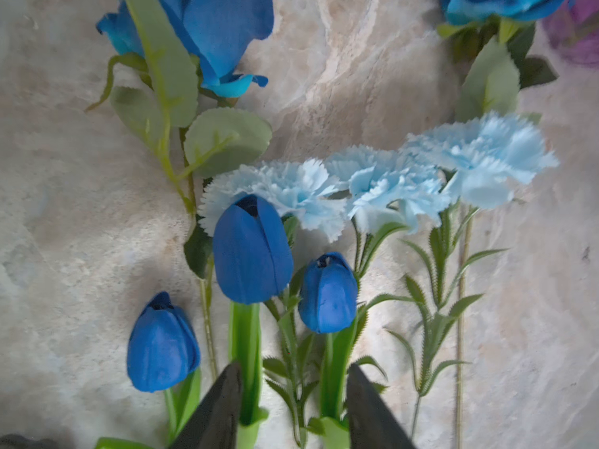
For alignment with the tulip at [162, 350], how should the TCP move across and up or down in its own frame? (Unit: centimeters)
6.6 centimeters to the left and 2.6 centimeters down
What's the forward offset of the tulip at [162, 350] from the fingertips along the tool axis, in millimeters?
~27 millimeters
